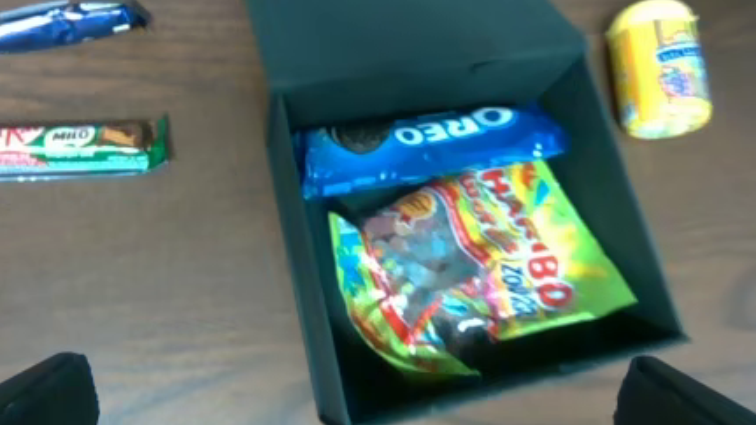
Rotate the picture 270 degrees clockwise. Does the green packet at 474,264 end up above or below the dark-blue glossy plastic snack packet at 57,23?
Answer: above
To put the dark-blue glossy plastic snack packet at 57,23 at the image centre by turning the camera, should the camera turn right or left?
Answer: left
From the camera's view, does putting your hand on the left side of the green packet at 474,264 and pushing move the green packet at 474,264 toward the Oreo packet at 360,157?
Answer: no
